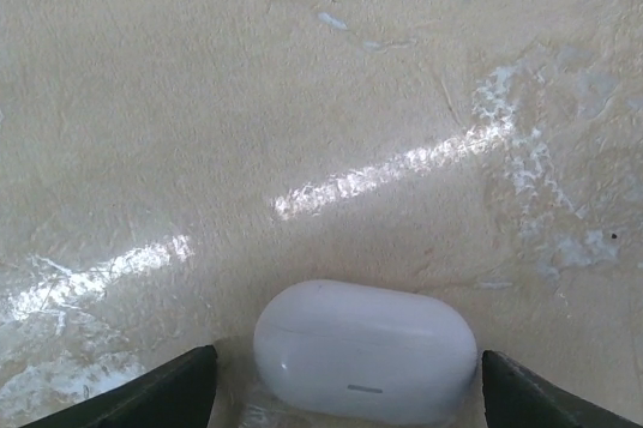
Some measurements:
distance gripper fingertips→the white charging case near (343,349) (centimeters)? Number only.
Answer:
1.7
